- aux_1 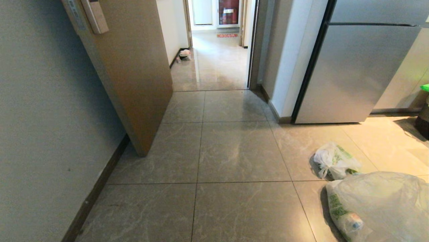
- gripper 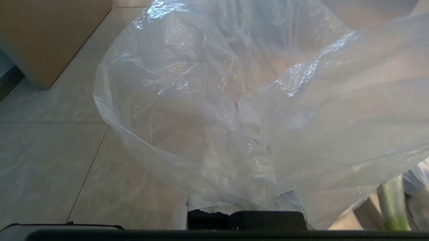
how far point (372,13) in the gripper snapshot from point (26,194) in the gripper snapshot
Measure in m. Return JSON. {"estimate_m": 1.634}
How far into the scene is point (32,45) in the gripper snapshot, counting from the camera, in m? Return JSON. {"estimate_m": 1.003}
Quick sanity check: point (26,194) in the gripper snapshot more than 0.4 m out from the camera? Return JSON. {"estimate": true}
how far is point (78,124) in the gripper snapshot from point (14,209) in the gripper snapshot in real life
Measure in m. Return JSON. {"estimate_m": 0.362}
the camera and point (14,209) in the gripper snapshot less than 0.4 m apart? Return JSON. {"estimate": false}
